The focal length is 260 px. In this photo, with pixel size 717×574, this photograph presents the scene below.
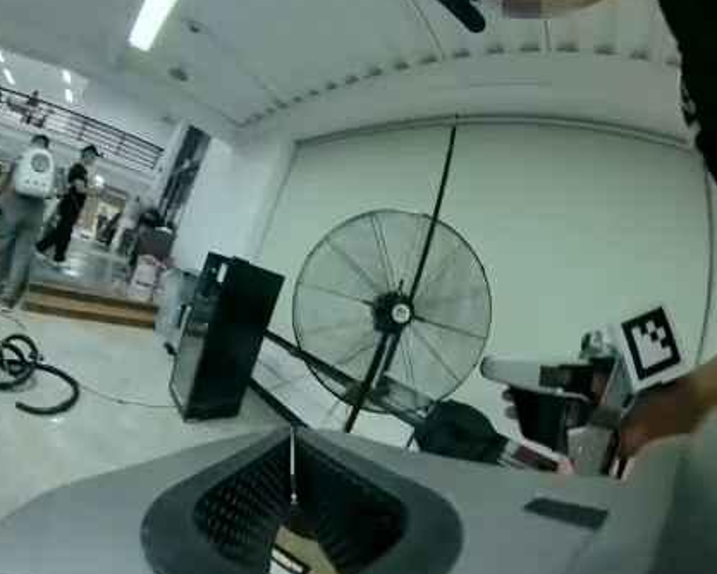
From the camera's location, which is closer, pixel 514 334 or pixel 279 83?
pixel 514 334

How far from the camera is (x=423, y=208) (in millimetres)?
1945

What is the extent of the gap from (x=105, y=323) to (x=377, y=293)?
9.258 feet

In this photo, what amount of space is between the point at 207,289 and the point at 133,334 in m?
1.555

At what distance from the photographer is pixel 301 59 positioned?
1.918m

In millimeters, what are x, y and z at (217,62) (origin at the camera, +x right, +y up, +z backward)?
(-1280, 2374, -1942)

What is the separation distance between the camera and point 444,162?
1.918 metres

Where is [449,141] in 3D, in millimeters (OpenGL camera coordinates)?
(745, 1112, -1925)

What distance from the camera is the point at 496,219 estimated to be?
1666 millimetres

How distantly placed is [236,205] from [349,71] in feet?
6.565

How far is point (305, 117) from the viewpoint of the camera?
2.497 m

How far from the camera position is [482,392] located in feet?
4.858

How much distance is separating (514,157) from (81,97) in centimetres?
918.9

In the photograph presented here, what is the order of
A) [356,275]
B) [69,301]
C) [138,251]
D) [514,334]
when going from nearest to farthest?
[356,275]
[514,334]
[69,301]
[138,251]

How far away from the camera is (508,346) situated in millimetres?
1476

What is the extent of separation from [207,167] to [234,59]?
2405 millimetres

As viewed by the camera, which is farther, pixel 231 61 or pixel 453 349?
pixel 231 61

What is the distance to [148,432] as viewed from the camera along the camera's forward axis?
1.029m

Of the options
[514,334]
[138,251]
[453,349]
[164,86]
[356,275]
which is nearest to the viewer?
[453,349]

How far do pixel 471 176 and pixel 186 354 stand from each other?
2311mm

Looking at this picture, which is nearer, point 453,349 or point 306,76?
point 453,349

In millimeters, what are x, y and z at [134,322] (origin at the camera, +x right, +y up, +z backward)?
(-2463, -388, -2193)

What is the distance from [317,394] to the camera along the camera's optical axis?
1783 millimetres
